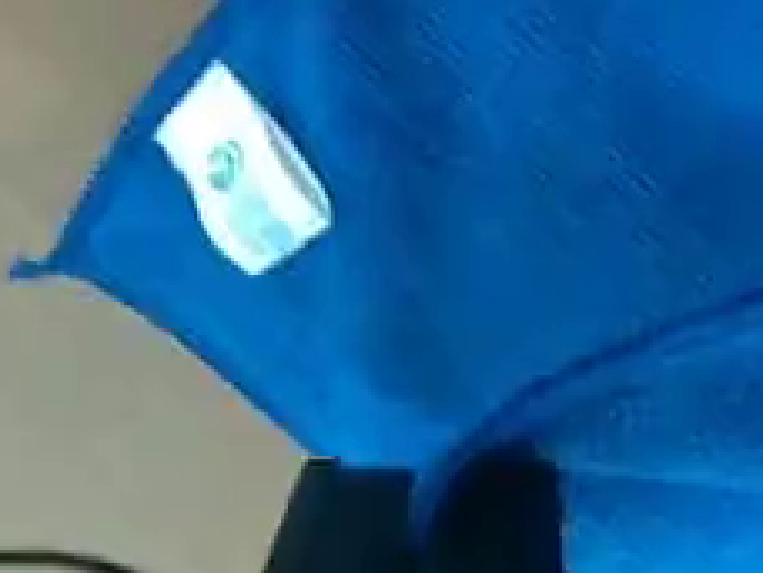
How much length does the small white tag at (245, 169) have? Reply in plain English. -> It's about 3.5 cm long.
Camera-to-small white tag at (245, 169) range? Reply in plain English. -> I'd estimate 23.8 cm.
